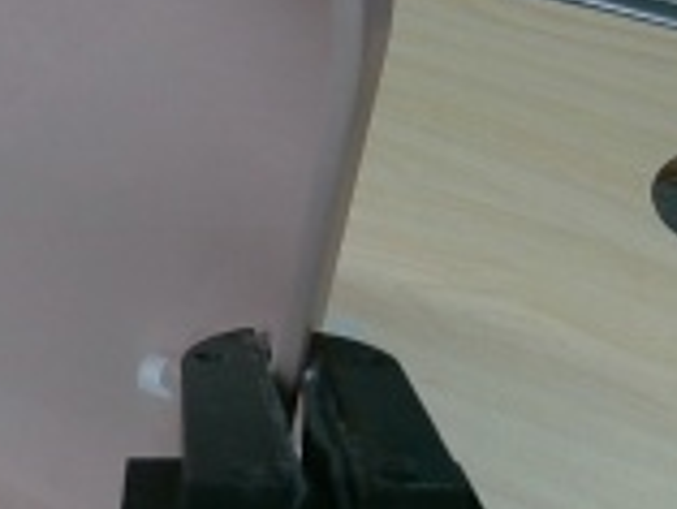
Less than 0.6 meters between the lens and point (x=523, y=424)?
Yes
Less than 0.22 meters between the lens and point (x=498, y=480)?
No
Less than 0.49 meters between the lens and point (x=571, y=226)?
Yes
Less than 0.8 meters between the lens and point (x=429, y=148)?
Yes
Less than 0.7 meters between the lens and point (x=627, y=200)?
Yes
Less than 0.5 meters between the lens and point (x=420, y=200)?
Yes
